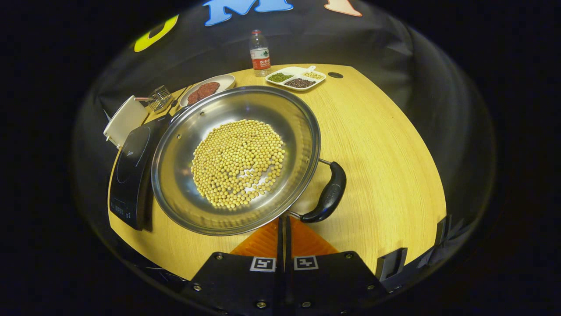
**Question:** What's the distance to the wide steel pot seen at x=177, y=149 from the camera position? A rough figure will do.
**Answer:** Approx. 21cm.

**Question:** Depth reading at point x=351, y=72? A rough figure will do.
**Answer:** Approx. 40cm.

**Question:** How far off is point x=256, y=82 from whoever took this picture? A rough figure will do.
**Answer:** Approx. 40cm.

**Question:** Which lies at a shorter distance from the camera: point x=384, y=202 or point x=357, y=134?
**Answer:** Point x=384, y=202.

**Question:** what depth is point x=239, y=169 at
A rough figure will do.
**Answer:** Approx. 21cm.

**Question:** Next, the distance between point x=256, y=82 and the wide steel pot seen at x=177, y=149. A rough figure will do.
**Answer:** Approx. 35cm.

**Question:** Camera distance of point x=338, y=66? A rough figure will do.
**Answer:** Approx. 43cm.

